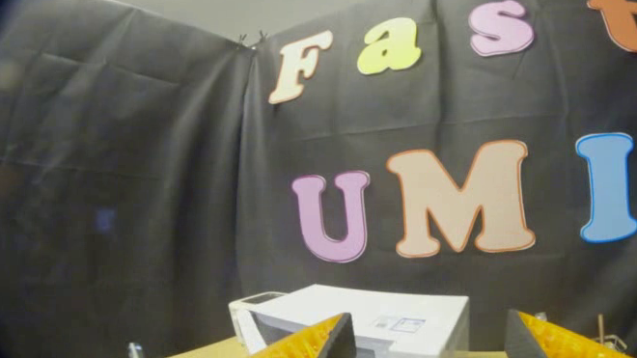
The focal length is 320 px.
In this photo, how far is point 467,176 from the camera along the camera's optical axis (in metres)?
0.700

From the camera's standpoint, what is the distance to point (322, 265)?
0.949 meters

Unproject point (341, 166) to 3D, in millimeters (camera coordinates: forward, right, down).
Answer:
(935, 68, -43)

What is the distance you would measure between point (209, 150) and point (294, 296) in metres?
0.703

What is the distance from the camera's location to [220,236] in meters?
1.106

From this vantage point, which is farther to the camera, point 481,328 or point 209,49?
point 209,49

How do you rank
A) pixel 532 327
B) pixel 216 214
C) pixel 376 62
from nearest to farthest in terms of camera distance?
pixel 532 327 < pixel 376 62 < pixel 216 214

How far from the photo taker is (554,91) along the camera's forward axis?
580mm

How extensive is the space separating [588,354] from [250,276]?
3.962 feet

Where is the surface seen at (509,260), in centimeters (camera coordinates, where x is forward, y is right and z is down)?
(61.9, 45.1, 23.1)

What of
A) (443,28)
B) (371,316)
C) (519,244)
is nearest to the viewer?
(371,316)

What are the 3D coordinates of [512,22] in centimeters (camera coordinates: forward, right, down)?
(65.7, 51.2, -53.8)

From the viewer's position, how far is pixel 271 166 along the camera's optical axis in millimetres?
1127

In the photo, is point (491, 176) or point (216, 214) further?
point (216, 214)

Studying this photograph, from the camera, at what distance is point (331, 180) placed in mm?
952

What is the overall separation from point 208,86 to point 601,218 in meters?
1.391

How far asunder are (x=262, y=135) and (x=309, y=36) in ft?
1.569

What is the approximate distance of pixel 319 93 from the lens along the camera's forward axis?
1.034 meters

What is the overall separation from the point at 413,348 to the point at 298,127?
870mm

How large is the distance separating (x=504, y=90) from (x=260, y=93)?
36.61 inches

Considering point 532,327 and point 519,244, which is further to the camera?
point 519,244

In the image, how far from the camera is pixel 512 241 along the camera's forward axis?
2.024ft

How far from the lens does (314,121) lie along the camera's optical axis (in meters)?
1.029
